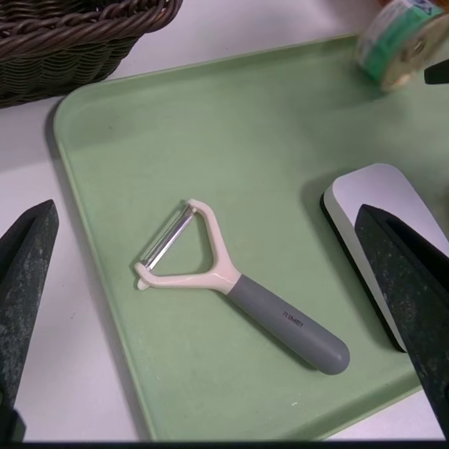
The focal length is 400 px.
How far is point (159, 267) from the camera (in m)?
0.262
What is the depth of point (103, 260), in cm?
25.8
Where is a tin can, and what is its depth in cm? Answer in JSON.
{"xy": [400, 41], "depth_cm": 30.1}
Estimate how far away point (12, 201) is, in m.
0.263
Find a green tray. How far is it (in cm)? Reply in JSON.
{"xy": [234, 133], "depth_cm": 30.4}
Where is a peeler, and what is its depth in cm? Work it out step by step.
Position in the image: (297, 331)
Edges: (160, 237), (328, 373)
Apparent span = sqrt((328 - 160)^2 + (373 - 237)^2) = 216 px
Actual span ≈ 13.5 cm
Distance = focal length * actual span / apparent span = 400 * 13.5 / 216 = 25.0 cm
